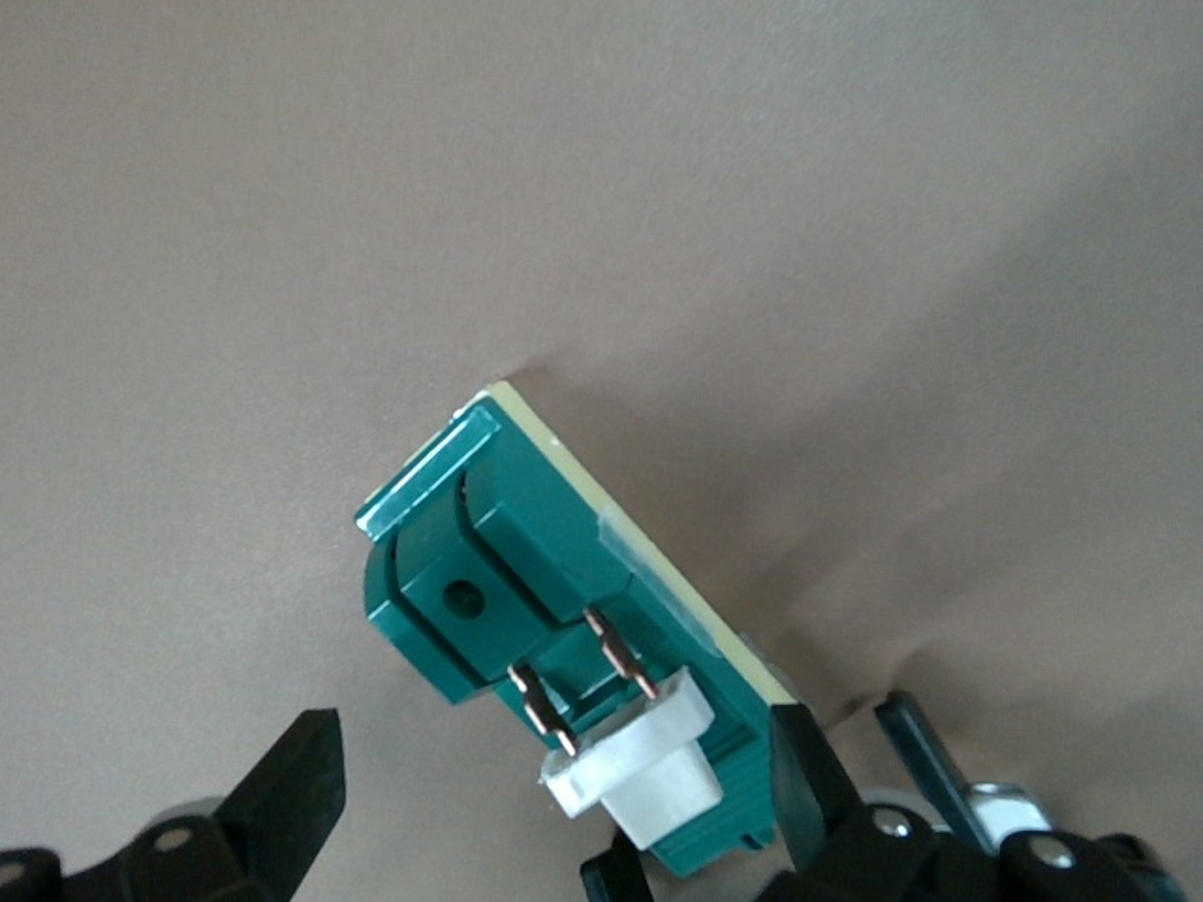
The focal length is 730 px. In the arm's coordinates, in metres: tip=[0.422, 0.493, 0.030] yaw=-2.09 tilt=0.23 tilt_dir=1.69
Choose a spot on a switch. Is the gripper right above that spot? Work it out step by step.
Switch: pixel (564, 641)
Going straight down, the gripper lands at: (558, 718)
Gap right in the picture ≈ 0.003 m
Gap up in the picture ≈ 0.020 m
Picture right, in the arm's axes = (cos(yaw), sin(yaw)) = (cos(-2.09), sin(-2.09)) = (-0.496, -0.868)
Picture up, in the arm's axes = (-sin(yaw), cos(yaw)) = (0.868, -0.496)
Move = gap right × picture right + gap up × picture up = 0.003 × (-0.496, -0.868) + 0.020 × (0.868, -0.496) = (0.016, -0.013) m
Target = tip + move = (0.422, 0.493) + (0.016, -0.013) = (0.438, 0.480) m
Length of the move = √(0.016² + (-0.013)²) = 0.021 m
Lined up (within 0.02 m)? 0.021 ≥ 0.02, so no
